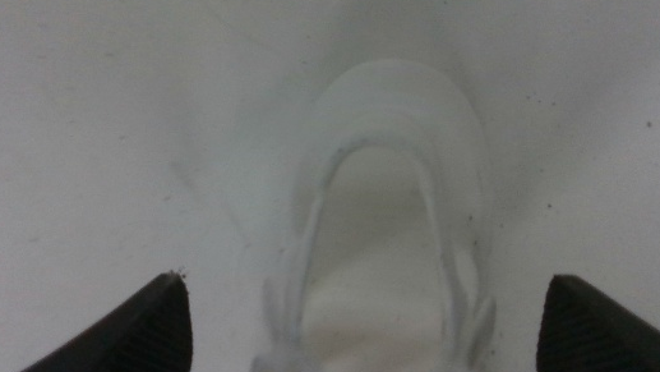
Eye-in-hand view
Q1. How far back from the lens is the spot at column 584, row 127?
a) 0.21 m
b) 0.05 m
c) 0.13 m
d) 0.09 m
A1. c

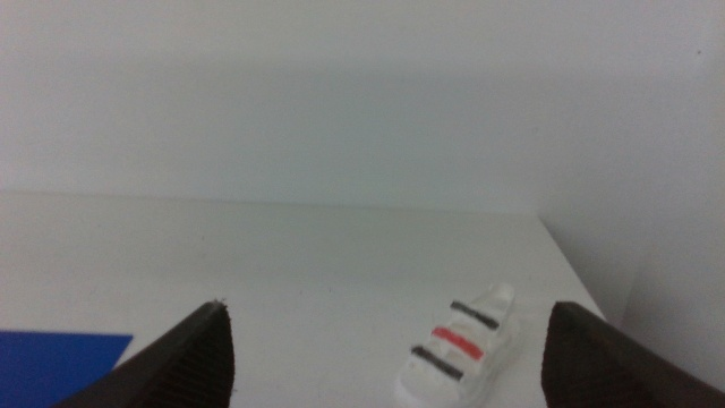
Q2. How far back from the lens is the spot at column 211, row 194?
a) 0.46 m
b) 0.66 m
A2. b

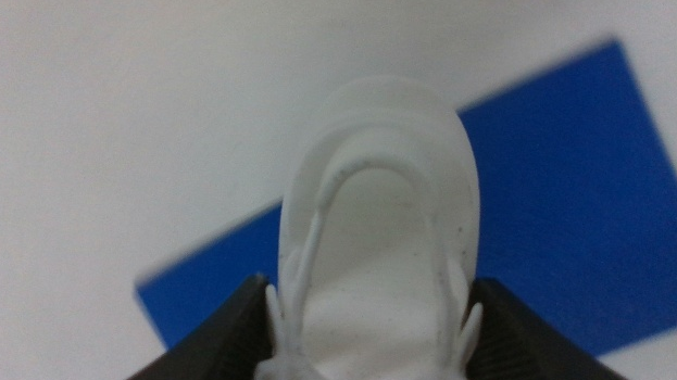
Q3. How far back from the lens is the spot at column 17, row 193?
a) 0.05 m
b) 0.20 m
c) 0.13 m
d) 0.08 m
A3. b

